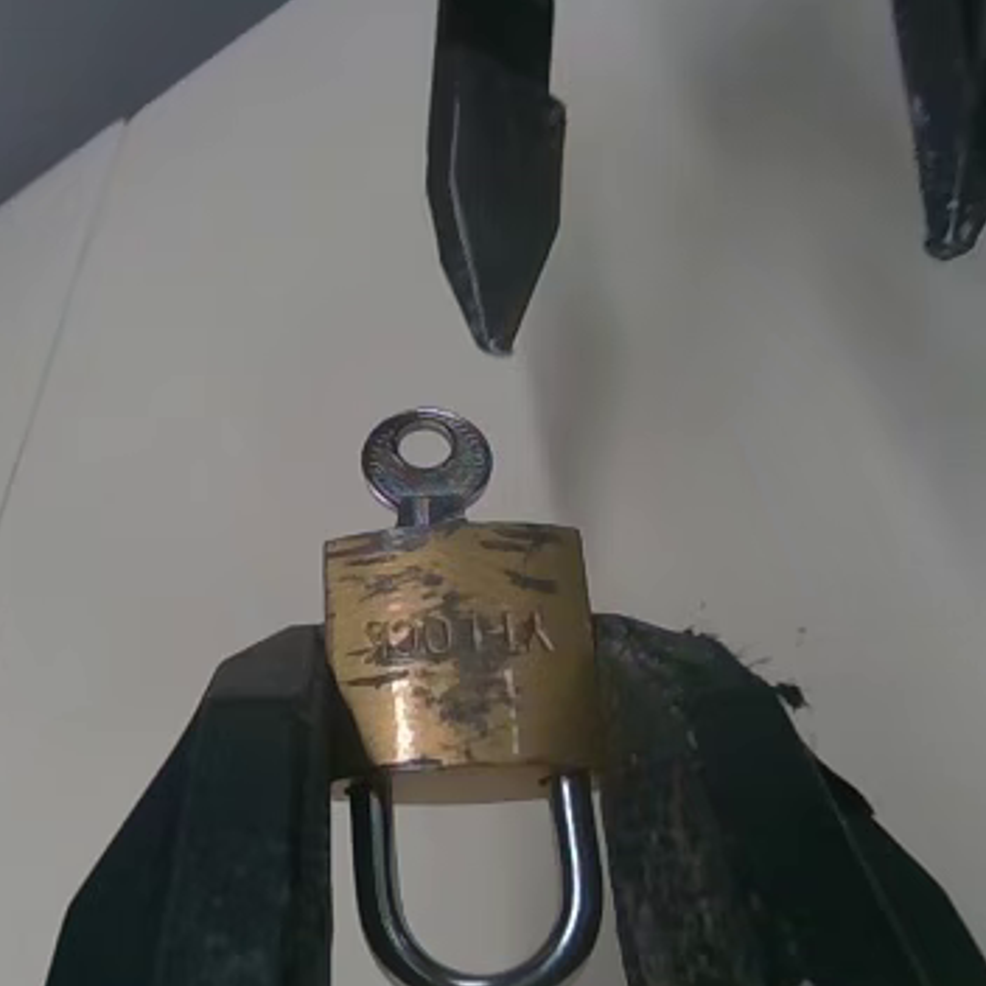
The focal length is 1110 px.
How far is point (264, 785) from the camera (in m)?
0.071
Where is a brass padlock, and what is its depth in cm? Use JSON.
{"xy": [460, 623], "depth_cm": 9.3}
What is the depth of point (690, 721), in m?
0.074
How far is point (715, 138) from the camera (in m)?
0.276
